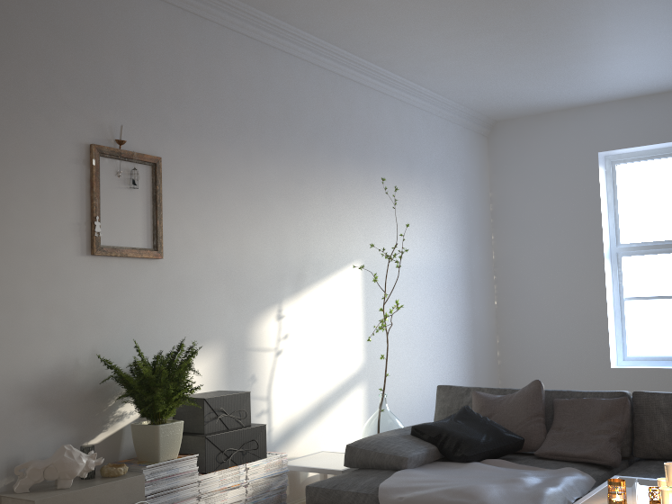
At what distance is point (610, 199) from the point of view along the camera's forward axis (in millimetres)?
6536

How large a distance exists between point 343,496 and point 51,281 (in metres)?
1.50

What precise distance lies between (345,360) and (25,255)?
228cm

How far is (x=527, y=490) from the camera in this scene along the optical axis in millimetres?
3223

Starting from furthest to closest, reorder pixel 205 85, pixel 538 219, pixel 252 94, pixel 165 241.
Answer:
pixel 538 219 → pixel 252 94 → pixel 205 85 → pixel 165 241

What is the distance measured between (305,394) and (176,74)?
73.8 inches

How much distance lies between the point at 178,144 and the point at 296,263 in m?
1.05

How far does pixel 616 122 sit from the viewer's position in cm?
634

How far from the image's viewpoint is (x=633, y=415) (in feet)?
13.1

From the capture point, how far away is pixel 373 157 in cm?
530

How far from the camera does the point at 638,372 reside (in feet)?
20.2

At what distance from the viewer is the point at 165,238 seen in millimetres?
3673

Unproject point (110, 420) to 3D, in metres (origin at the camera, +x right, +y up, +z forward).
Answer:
(-0.95, -0.71, 3.33)

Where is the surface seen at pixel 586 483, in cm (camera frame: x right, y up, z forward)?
(107, -99, 340)

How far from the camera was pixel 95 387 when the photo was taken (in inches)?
129

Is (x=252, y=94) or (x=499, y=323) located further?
(x=499, y=323)

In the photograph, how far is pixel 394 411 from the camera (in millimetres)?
5283

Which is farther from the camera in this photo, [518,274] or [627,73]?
[518,274]

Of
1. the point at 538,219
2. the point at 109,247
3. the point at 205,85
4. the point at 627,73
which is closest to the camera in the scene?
the point at 109,247

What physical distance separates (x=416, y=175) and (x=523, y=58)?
1.11 metres

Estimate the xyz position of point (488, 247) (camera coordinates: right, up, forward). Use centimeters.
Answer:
(129, 3, 678)

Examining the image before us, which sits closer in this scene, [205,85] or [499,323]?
[205,85]

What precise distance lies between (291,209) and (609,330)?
10.3ft
